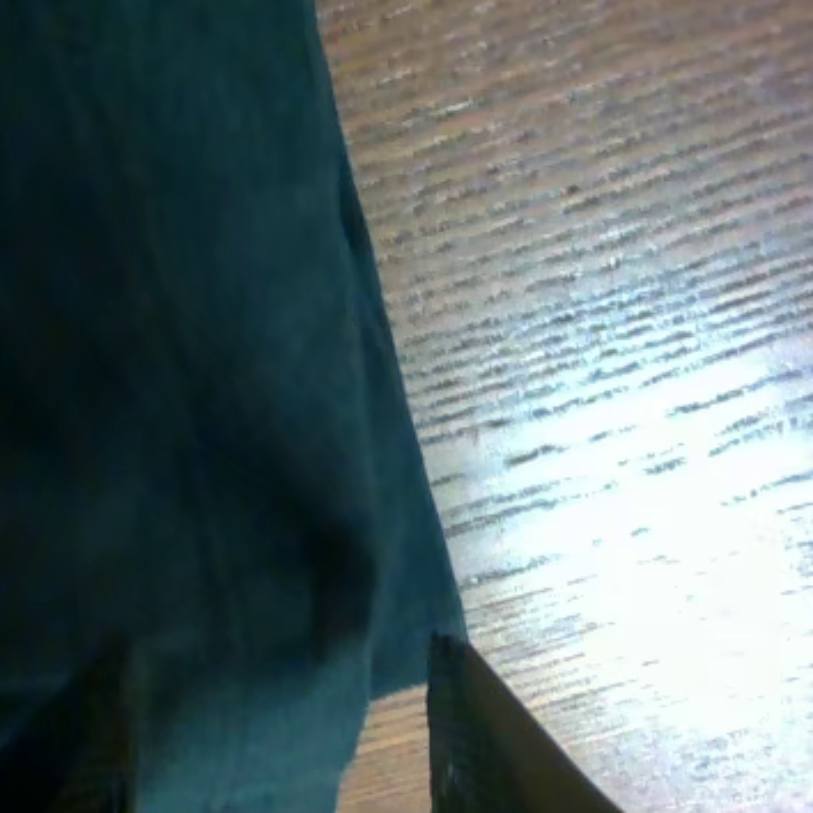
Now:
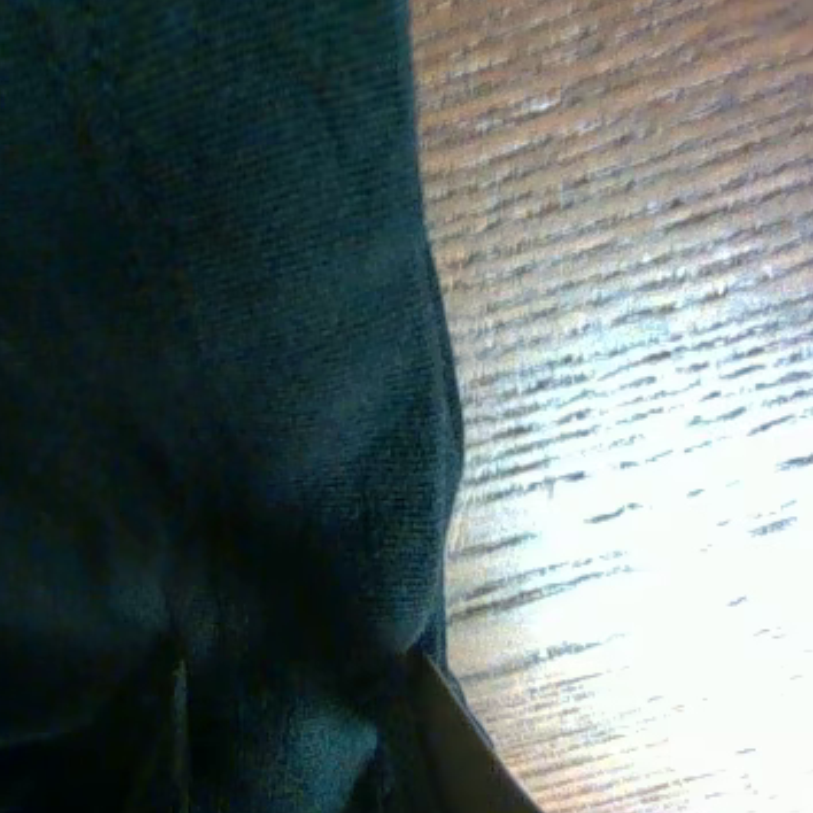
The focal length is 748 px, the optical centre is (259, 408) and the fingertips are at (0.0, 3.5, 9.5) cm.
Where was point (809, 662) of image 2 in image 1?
[701, 583]
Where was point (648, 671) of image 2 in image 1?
[564, 593]
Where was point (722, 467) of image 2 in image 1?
[620, 414]
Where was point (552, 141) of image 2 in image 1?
[466, 136]
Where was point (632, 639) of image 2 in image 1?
[549, 565]
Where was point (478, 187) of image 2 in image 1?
[406, 175]
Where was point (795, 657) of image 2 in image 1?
[689, 579]
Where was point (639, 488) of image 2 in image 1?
[551, 432]
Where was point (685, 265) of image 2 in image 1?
[582, 241]
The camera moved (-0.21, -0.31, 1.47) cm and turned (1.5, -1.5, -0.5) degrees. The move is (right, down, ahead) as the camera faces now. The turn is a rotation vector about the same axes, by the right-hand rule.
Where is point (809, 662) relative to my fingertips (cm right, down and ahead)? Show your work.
Same point in image 1: (701, 583)
Lens distortion: small
Corrected for the turn = (701, 583) rotated by (-1.5, 1.5, 0.5) degrees = (729, 611)
Disparity in x = 729 − 809 = -80 px
Pixels from centre = 729 − 259 = 470 px
Depth = (focal length × move right − pixels from centre × move ahead) / disparity = (748 × (-0.21) − 470 × 1.47) / (-80) = (-157.08 − 690.9) / (-80) = -847.98 / (-80) = 10.6 cm
Right of the camera = (x − centre x) × depth / focal length = (809 − 259) × 10.6 / 748 = 7.8 cm
Down from the camera = (y − centre y) × depth / focal length = (662 − 408) × 10.6 / 748 = 3.6 cm
Offset = (right, down, depth) − fingertips = (7.8, 3.6, 10.6) − (0.0, 3.5, 9.5) = (7.8, 0.1, 1.1) cm
Is that point where the fingertips would close? no
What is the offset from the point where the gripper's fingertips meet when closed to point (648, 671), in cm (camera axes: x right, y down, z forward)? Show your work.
Same point in image 1: (564, 593)
Lens distortion: small
Corrected for the turn = (564, 593) rotated by (-1.5, 1.5, 0.5) degrees = (588, 619)
Disparity in x = 588 − 648 = -60 px
Pixels from centre = 588 − 259 = 329 px
Depth = (focal length × move right − pixels from centre × move ahead) / disparity = (748 × (-0.21) − 329 × 1.47) / (-60) = (-157.08 − 483.63) / (-60) = -640.71 / (-60) = 10.7 cm
Right of the camera = (x − centre x) × depth / focal length = (648 − 259) × 10.7 / 748 = 5.6 cm
Down from the camera = (y − centre y) × depth / focal length = (671 − 408) × 10.7 / 748 = 3.8 cm
Offset = (right, down, depth) − fingertips = (5.6, 3.8, 10.7) − (0.0, 3.5, 9.5) = (5.6, 0.3, 1.2) cm
Is that point where the fingertips would close? no
